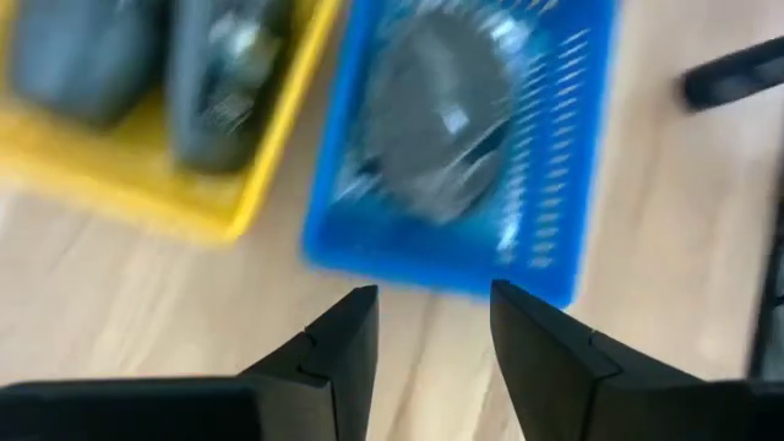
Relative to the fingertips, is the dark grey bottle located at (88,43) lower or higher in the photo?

Higher

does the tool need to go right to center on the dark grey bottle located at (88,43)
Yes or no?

No

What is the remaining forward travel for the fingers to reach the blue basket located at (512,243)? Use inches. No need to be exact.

Approximately 3 in

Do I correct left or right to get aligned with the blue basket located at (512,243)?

Right

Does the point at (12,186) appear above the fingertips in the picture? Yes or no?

Yes

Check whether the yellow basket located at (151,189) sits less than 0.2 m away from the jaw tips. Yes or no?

Yes

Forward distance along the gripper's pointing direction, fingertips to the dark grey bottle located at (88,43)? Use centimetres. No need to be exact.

Approximately 5 cm

